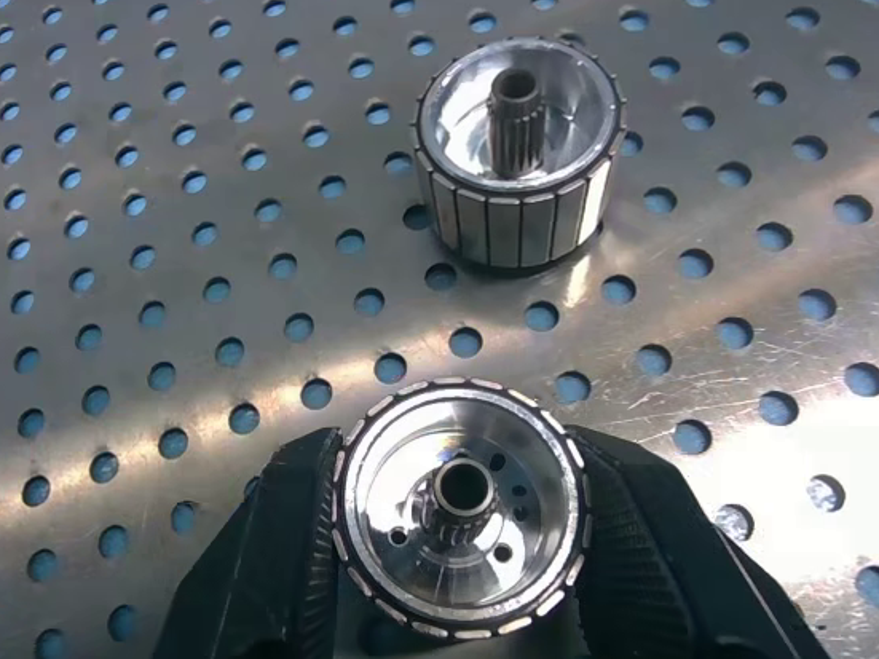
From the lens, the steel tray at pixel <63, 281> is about 15.0 centimetres away.
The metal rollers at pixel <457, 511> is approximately 3.4 centimetres in width.
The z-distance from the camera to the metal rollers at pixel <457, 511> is 8.3 centimetres.
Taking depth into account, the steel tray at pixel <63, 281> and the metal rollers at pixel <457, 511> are 11.5 centimetres apart.
